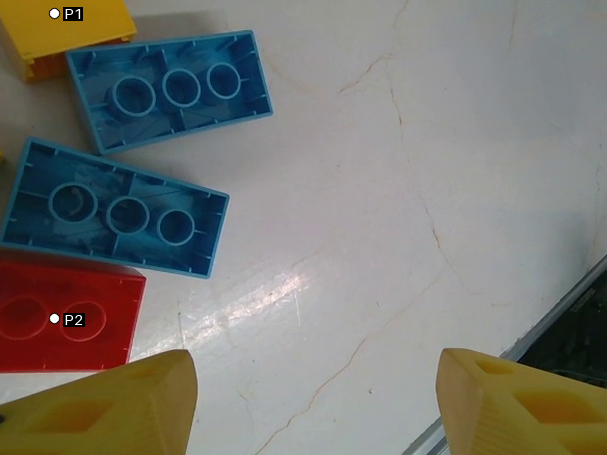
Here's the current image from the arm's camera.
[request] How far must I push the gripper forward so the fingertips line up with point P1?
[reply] 2.1 in
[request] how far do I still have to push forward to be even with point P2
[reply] 1.1 in
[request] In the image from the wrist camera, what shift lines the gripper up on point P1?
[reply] Left by 2.8 in and up by 2.9 in
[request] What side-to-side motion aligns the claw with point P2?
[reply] Left by 3.1 in
